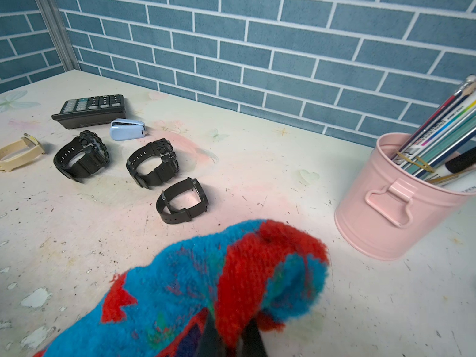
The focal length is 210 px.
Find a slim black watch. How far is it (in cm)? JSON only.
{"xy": [183, 215], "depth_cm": 26.7}
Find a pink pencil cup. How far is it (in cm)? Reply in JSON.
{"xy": [391, 209], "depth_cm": 21.8}
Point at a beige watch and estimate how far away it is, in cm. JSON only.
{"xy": [27, 141], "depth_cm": 34.2}
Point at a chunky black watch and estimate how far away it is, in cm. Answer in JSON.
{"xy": [164, 153], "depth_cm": 30.8}
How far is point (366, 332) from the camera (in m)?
0.206
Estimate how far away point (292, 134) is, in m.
0.457
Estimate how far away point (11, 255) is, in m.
0.233
